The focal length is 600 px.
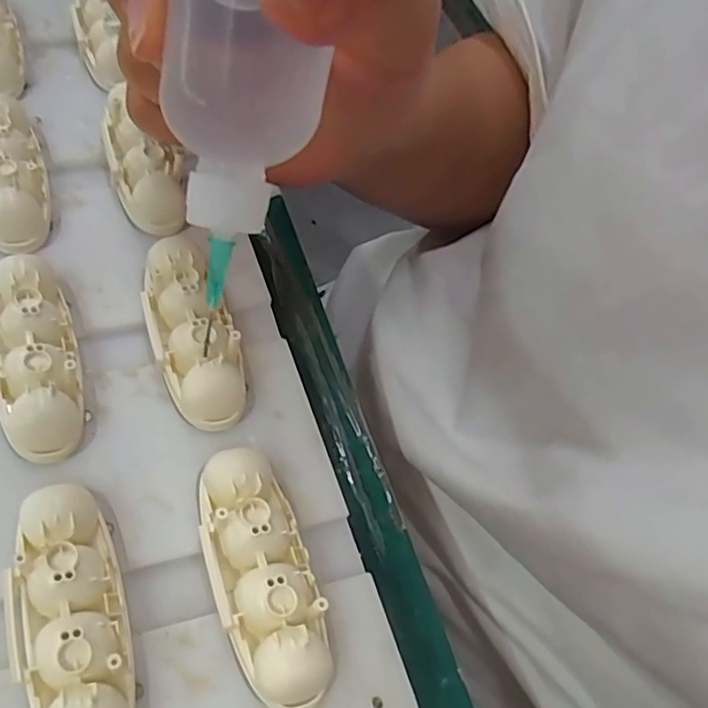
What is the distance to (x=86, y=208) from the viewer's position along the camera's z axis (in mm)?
196

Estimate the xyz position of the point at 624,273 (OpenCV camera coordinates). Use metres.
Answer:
(0.069, -0.020, 0.182)

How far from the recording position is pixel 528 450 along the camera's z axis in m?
0.215

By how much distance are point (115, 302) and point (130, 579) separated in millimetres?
85

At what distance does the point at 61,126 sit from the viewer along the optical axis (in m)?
0.214

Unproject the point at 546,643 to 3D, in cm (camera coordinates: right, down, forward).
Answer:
(7.1, 11.2, 23.7)

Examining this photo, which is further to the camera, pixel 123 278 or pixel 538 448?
pixel 538 448

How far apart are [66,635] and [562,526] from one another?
0.138 m

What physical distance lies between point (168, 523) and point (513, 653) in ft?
0.519

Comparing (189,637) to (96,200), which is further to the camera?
(96,200)

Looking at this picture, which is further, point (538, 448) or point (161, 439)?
point (538, 448)

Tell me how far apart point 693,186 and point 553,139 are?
0.054m

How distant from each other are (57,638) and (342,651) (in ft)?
0.222

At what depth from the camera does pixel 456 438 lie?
23.8 centimetres

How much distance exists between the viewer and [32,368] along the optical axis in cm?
14.4

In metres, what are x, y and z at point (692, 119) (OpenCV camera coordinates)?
(0.081, -0.057, 0.178)

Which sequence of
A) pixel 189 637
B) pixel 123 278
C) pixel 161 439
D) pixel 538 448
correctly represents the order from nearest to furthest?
pixel 189 637
pixel 161 439
pixel 123 278
pixel 538 448

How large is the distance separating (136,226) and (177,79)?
0.073 m

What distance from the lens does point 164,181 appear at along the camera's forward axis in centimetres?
19.4

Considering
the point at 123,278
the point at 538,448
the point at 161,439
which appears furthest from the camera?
the point at 538,448

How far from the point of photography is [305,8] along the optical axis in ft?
0.392

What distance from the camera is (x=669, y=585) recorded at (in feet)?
0.545

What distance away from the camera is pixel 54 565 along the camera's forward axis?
0.120 metres
